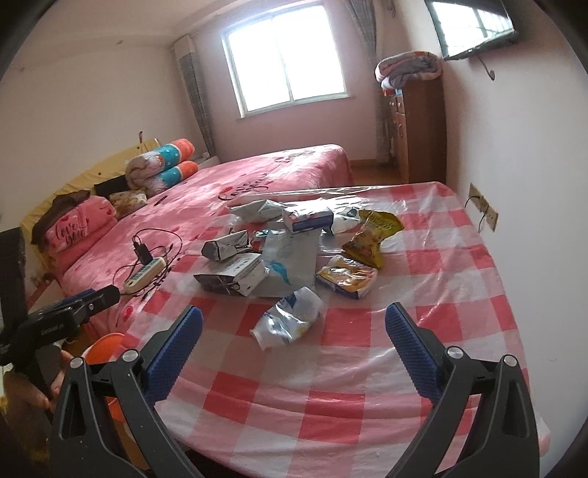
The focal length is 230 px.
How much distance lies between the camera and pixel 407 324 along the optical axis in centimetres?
8.6

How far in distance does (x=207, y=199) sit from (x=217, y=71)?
2419 millimetres

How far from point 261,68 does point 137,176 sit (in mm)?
1953

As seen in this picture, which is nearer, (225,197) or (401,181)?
(225,197)

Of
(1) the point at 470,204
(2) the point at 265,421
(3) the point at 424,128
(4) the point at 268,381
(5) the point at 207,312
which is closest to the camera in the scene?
(2) the point at 265,421

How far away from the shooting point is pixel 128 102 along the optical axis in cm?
169.3

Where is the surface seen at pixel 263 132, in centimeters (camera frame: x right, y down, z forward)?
(-42.0, -141.1, 262.2)

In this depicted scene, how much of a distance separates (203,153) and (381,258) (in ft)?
9.800

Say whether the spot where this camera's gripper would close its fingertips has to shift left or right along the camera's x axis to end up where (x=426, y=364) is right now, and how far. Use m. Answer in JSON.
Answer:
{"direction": "right", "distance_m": 0.046}

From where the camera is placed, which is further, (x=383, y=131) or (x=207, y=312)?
(x=383, y=131)

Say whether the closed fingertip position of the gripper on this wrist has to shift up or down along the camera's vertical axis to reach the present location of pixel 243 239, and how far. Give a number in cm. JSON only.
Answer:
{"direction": "up", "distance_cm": 4.4}

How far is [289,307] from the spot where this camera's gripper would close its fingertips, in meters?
0.139

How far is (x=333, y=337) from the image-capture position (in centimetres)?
24.2

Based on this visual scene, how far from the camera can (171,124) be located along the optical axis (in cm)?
235.0

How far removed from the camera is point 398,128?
5.003ft

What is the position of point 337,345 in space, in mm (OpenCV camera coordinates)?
(45, 114, 232)

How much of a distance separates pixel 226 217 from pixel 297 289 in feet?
1.160

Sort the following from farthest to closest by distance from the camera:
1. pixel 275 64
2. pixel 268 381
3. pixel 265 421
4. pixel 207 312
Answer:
pixel 275 64 > pixel 207 312 > pixel 268 381 > pixel 265 421

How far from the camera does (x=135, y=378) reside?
4.9 centimetres

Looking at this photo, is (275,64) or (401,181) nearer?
(401,181)

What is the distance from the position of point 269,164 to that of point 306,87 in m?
1.562

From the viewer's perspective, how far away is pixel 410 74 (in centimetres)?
98.0

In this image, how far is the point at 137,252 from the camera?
0.633 meters

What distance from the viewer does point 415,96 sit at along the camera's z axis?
108.8cm

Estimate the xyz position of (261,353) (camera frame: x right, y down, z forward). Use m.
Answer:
(-0.041, 0.129, 0.242)

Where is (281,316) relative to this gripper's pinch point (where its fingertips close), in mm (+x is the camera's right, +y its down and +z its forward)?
(-18, 46, 117)

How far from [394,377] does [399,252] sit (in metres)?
0.199
